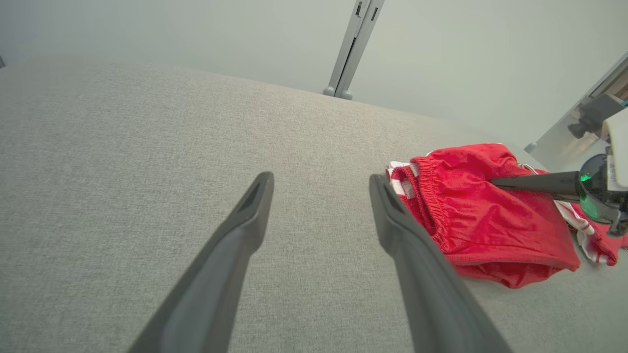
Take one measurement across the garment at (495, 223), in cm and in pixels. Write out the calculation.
Actual size: about 17.3 cm
Edges: (437, 150), (540, 280)
Size in pixels = sqrt((540 - 437)^2 + (280 - 150)^2) = 166 px
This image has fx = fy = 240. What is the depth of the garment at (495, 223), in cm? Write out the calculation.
Depth = focal length * actual size / size in pixels = 240 * 17.3 / 166 = 25.0 cm
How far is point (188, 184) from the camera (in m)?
0.233
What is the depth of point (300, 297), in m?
0.196
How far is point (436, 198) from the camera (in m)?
0.269
